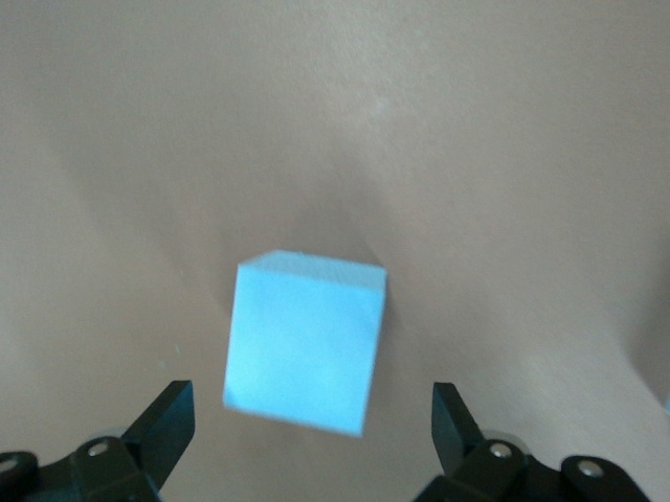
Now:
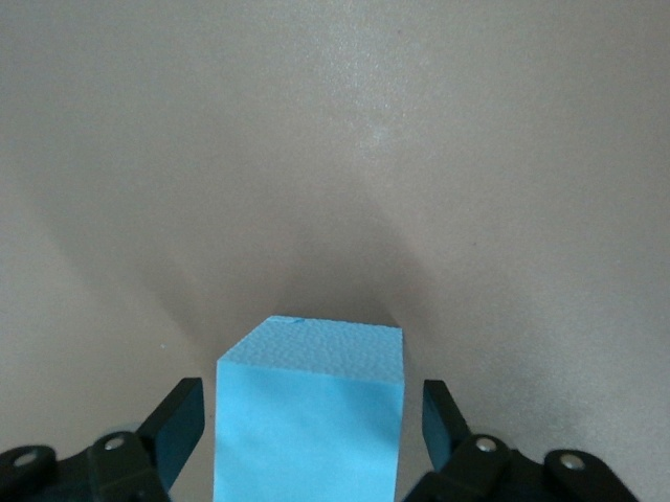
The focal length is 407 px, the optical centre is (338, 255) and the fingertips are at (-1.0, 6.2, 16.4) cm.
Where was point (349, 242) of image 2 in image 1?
[347, 193]
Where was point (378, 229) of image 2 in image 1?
[372, 184]
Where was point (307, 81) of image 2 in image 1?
[324, 54]
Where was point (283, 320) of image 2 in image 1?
[287, 254]
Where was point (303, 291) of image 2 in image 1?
[305, 231]
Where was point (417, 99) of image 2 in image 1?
[414, 77]
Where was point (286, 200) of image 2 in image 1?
[297, 154]
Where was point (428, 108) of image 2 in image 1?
[423, 85]
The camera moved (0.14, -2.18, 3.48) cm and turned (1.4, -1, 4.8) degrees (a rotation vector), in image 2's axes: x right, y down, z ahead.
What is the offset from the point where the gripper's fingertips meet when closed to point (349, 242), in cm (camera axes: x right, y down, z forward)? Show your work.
In image 1: (347, 193)
Lens distortion: small
Corrected for the turn = (347, 193) rotated by (-1.4, 1, -4.8) degrees = (349, 202)
Parallax in y = 202 - 242 = -40 px
Pixels from centre = 202 - 255 = -53 px
Depth = (focal length * move down - pixels from centre * move ahead) / parallax = (407 * (-2.18) - (-53) * 3.48) / (-40) = (-887.26 - (-184.44)) / (-40) = -702.82 / (-40) = 17.6 cm
Right of the camera = (x - centre x) * depth / focal length = (349 - 338) * 17.6 / 407 = 0.5 cm
Down from the camera = (y - centre y) * depth / focal length = (242 - 255) * 17.6 / 407 = -0.6 cm
From the fingertips = (right, down, depth) - fingertips = (0.5, -0.6, 17.6) - (-1.0, 6.2, 16.4) = (1.5, -6.8, 1.2) cm
Between the fingers? no
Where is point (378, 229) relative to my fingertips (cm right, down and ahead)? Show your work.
In image 1: (372, 184)
Lens distortion: small
Corrected for the turn = (372, 184) rotated by (-1.4, 1, -4.8) degrees = (373, 191)
Parallax in y = 191 - 229 = -38 px
Pixels from centre = 191 - 255 = -64 px
Depth = (focal length * move down - pixels from centre * move ahead) / parallax = (407 * (-2.18) - (-64) * 3.48) / (-38) = (-887.26 - (-222.72)) / (-38) = -664.54 / (-38) = 17.5 cm
Right of the camera = (x - centre x) * depth / focal length = (378 - 338) * 17.5 / 407 = 1.7 cm
Down from the camera = (y - centre y) * depth / focal length = (229 - 255) * 17.5 / 407 = -1.1 cm
From the fingertips = (right, down, depth) - fingertips = (1.7, -1.1, 17.5) - (-1.0, 6.2, 16.4) = (2.7, -7.3, 1.1) cm
Between the fingers? no
